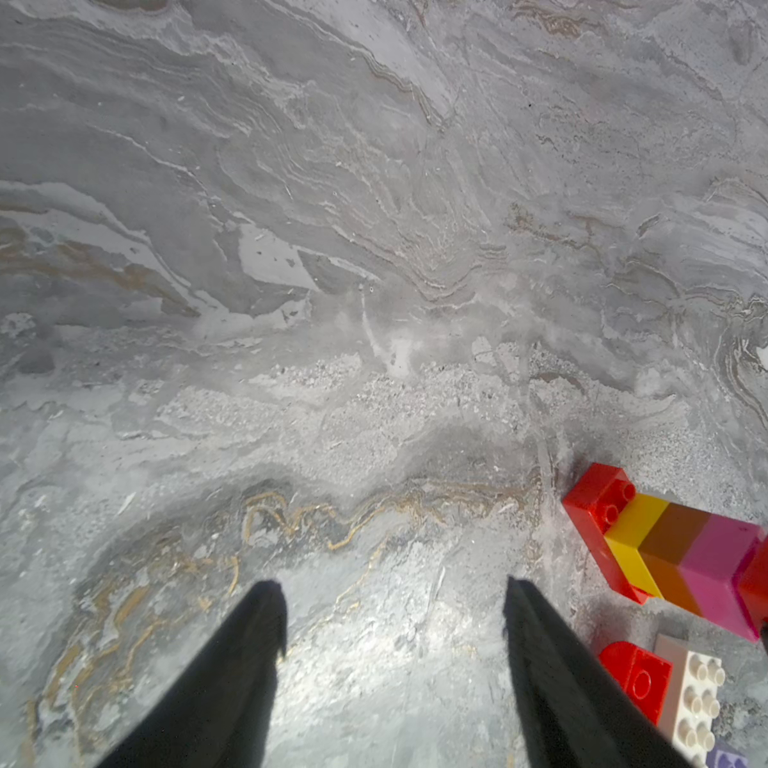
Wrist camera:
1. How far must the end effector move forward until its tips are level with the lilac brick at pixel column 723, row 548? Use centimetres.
About 7.0 centimetres.
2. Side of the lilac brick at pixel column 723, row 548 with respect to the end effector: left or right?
Right.
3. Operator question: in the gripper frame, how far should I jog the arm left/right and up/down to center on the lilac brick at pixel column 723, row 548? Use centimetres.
Right by 14.3 centimetres / down by 6.3 centimetres.
